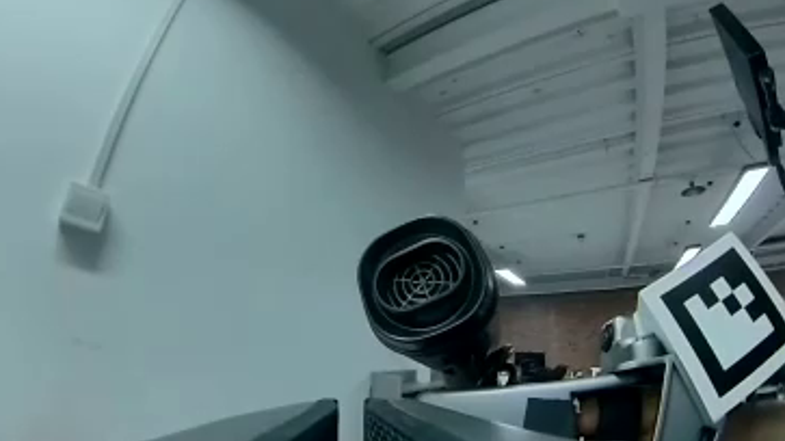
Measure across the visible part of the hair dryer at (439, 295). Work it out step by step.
True span ≈ 7.4 cm
Endpoints: (357, 278), (497, 308)
Span in the image = √((497 − 357)² + (308 − 278)²) = 143 px
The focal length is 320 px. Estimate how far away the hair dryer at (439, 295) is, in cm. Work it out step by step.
Distance = focal length × true span ÷ span in the image = 320 × 7.4 ÷ 143 = 16.6 cm
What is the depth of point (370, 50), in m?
1.53
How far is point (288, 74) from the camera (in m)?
1.07
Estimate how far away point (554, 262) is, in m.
4.87
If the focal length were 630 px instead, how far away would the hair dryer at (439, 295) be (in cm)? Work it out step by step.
Distance = focal length × true span ÷ span in the image = 630 × 7.4 ÷ 143 = 32.6 cm
